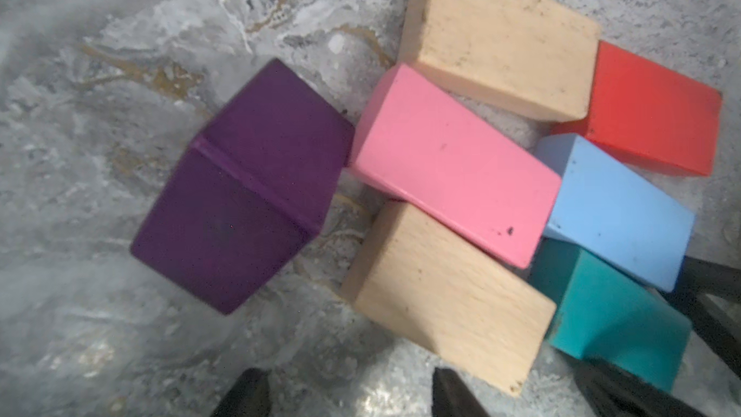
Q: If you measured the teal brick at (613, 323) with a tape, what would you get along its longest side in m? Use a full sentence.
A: The estimated length of the teal brick at (613, 323) is 0.061 m.
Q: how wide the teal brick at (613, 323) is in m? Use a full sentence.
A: The physical width of the teal brick at (613, 323) comes out to 0.028 m.
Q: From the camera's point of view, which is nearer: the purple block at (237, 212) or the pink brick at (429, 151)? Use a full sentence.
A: In the comparison between the purple block at (237, 212) and the pink brick at (429, 151), the closer to the camera is the purple block.
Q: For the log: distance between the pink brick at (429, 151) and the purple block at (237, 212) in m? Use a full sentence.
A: Measured point to point, the pink brick at (429, 151) and the purple block at (237, 212) are 0.050 m apart.
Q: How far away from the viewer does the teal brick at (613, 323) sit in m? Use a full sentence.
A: The teal brick at (613, 323) has a depth from the camera of 0.116 m.
